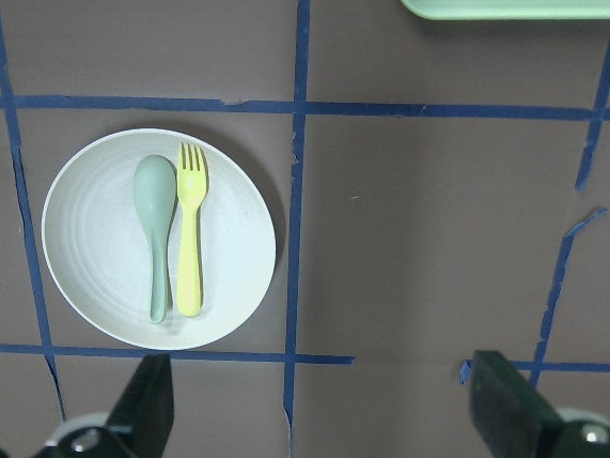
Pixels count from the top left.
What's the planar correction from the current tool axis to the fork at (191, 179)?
Shift 3.7 in left and 1.5 in up.

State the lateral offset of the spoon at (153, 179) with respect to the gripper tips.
I'd say 4.9 in left.

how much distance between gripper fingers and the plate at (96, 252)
Around 13.2 in to the plate at (96, 252).

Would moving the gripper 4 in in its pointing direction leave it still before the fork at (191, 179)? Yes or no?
yes

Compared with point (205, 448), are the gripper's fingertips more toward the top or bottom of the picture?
The gripper's fingertips are closer to the top edge than point (205, 448).

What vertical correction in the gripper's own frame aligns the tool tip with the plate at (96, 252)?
Shift 1.1 in down.

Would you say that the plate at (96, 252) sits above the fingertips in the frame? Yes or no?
Yes.

